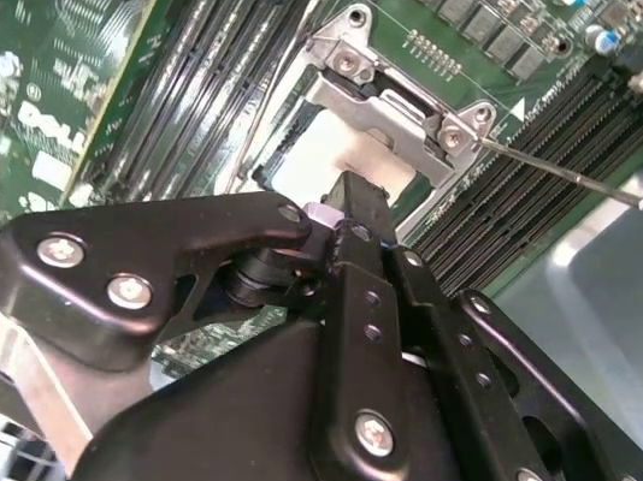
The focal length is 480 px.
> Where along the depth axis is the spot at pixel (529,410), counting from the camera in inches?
The z-distance from the camera to the spot at pixel (529,410) is 3.9 inches.
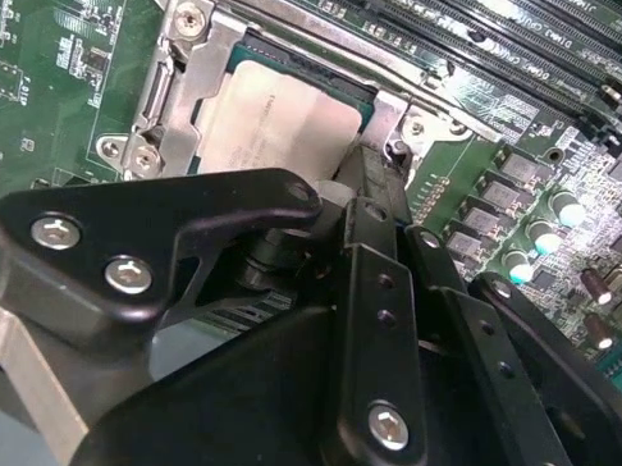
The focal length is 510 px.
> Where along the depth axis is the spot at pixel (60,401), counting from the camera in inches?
The z-distance from the camera to the spot at pixel (60,401) is 2.5 inches.
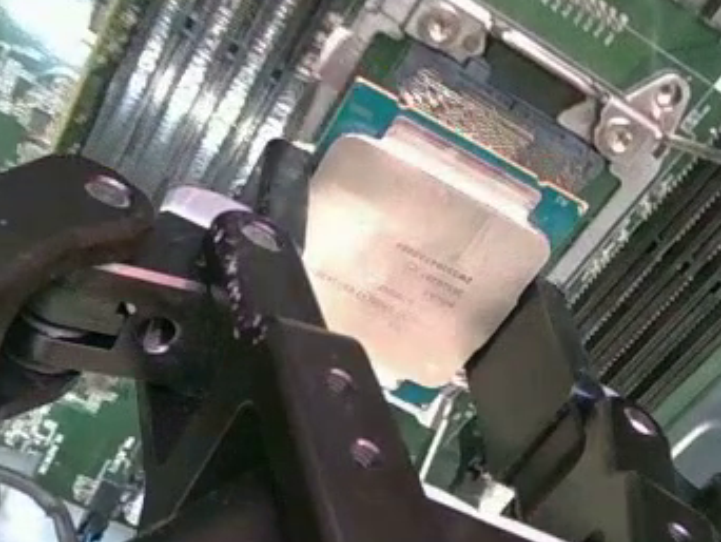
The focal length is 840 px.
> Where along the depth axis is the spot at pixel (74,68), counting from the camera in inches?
The z-distance from the camera to the spot at pixel (74,68) is 7.3 inches.
